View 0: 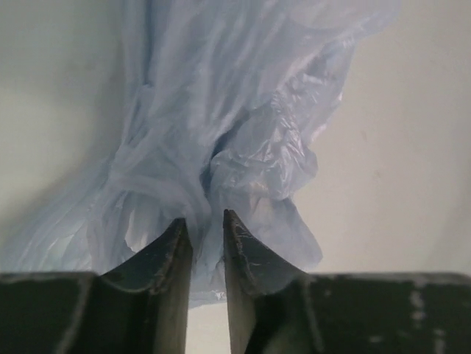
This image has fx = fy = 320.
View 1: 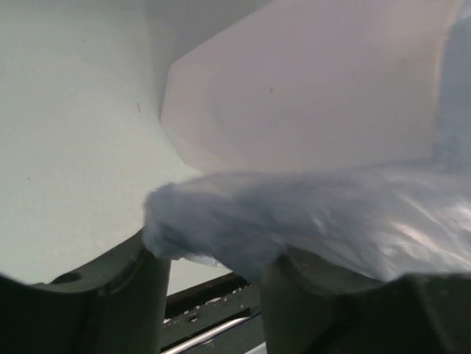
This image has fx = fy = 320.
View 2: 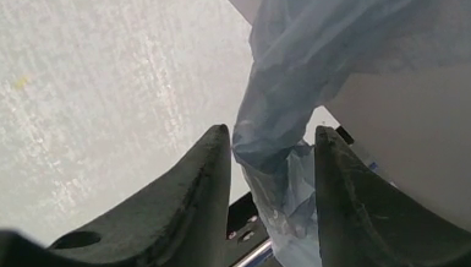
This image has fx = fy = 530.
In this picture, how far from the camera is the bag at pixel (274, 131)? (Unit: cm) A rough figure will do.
Approximately 13 centimetres
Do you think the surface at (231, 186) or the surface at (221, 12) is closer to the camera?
The surface at (221, 12)
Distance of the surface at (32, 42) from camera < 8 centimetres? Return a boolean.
False
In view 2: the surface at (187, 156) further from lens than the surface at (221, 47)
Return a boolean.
False
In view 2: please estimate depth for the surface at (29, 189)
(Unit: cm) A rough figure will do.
Approximately 22 centimetres
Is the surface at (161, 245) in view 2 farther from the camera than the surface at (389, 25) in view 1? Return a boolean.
False
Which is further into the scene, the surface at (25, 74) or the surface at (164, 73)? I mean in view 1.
The surface at (164, 73)
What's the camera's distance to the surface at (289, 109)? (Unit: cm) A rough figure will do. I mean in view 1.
Approximately 17 centimetres
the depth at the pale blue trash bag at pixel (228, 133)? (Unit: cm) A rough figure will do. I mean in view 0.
Approximately 18 centimetres
